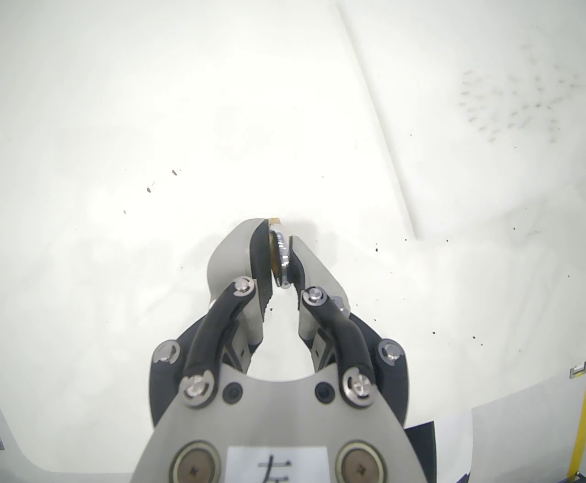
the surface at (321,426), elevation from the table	114 millimetres
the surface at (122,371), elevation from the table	0 millimetres
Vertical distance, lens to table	170 millimetres
